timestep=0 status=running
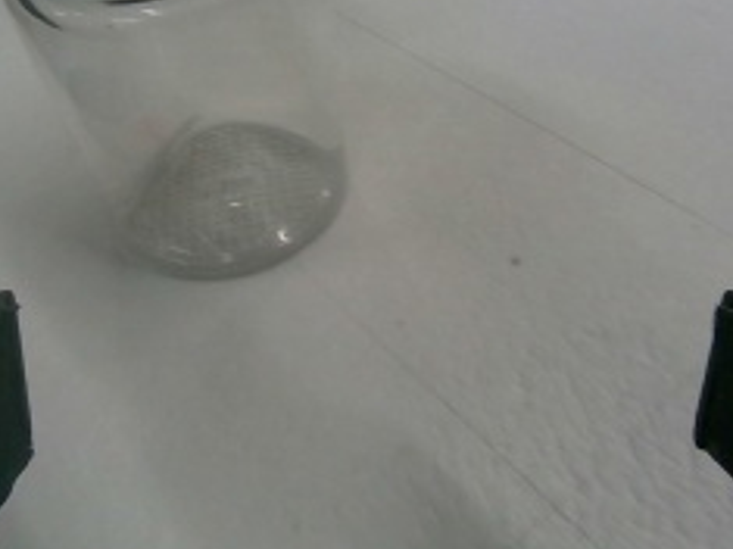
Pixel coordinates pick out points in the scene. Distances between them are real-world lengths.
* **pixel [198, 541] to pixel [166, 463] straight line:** 2 cm
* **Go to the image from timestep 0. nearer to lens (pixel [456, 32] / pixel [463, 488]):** Pixel [463, 488]
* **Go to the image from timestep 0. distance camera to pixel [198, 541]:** 15 cm
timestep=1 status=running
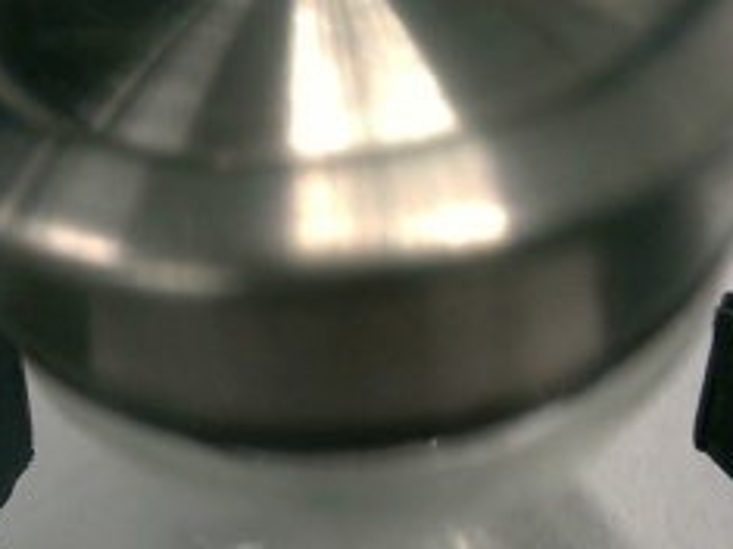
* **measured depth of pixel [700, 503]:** 13 cm
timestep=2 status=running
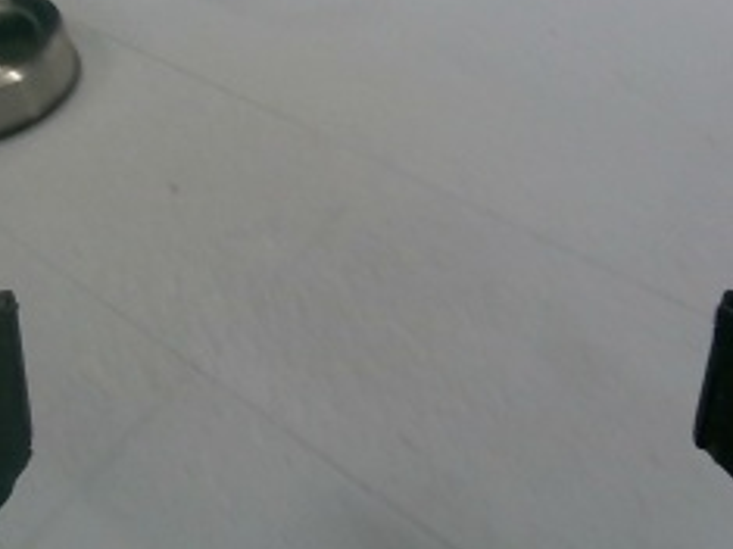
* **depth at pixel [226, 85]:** 25 cm
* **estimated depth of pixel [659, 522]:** 16 cm
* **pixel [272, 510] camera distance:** 16 cm
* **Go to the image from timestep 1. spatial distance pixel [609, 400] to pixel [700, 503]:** 2 cm
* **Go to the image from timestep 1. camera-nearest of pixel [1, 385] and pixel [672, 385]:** Pixel [1, 385]
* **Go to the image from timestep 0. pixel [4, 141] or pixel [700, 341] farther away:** Pixel [4, 141]
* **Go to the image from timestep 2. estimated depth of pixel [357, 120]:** 24 cm
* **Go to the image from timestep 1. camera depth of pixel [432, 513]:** 13 cm
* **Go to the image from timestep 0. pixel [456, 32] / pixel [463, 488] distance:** 18 cm
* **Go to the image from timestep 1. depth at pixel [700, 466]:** 13 cm
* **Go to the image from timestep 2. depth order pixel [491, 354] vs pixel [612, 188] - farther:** Pixel [612, 188]
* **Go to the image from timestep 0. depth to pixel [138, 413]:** 17 cm
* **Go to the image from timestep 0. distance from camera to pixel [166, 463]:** 16 cm
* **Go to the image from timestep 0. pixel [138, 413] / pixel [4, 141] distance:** 13 cm
